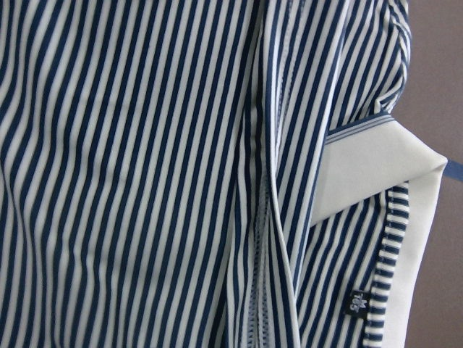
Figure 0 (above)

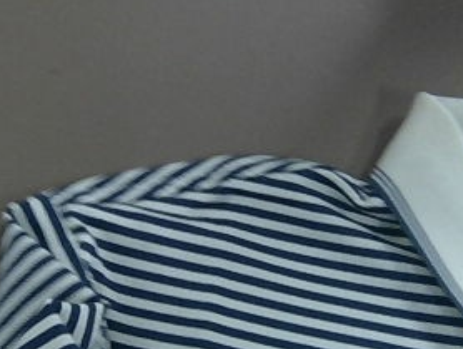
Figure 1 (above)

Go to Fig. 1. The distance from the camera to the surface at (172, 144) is 27.0 cm.
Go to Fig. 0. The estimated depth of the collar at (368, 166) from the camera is 17.5 cm.
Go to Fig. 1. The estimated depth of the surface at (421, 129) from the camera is 27.8 cm.
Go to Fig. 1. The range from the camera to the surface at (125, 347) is 23.0 cm.
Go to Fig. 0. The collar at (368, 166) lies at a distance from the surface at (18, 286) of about 17.9 cm.
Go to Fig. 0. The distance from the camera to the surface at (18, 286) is 15.2 cm.
